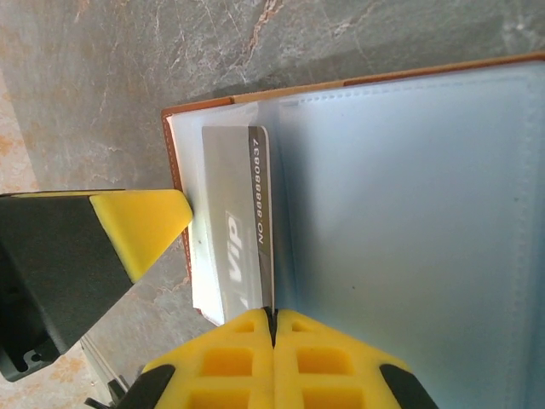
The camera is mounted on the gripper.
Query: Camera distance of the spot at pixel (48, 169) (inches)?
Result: I'd say 15.8 in.
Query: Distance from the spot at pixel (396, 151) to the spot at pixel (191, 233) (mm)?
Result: Roughly 106 mm.
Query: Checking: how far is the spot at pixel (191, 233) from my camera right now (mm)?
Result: It's about 152 mm away.
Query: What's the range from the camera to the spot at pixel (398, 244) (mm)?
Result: Looks like 76 mm.
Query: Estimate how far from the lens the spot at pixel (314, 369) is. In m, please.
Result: The depth is 0.072 m.
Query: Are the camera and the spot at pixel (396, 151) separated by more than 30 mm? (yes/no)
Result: Yes.
